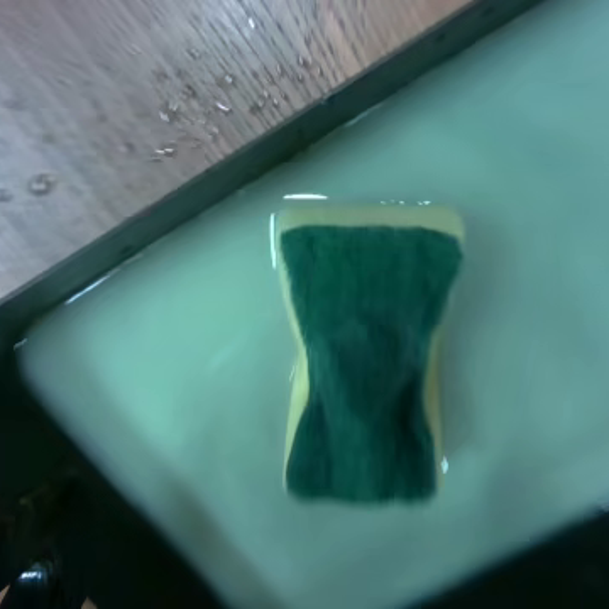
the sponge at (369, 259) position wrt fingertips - Right by 0.0 inches; up by 0.6 inches; forward by 3.0 inches
